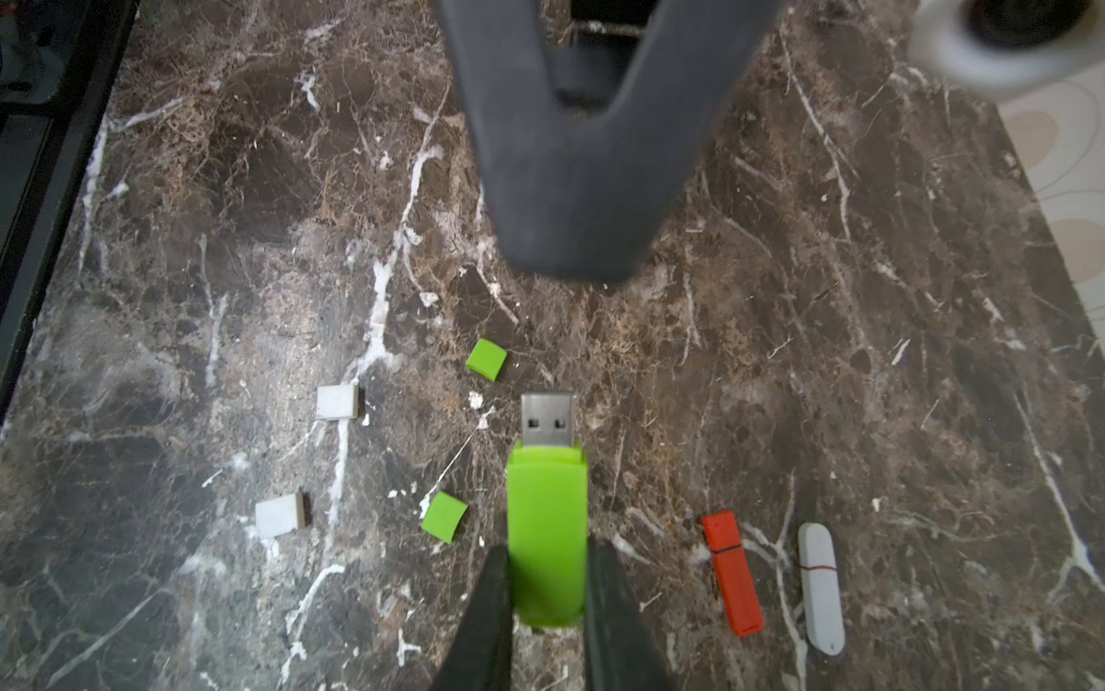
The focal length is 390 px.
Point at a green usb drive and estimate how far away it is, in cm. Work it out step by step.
Location: (547, 466)
Edges: (547, 393), (547, 626)
Apparent size = 626 - 393 = 233 px
Physical size ≈ 5.2 cm
Depth = focal length * physical size / apparent size = 390 * 5.2 / 233 = 8.7 cm
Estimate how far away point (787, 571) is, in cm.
22.0
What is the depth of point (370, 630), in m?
0.182
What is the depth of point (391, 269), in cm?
23.1
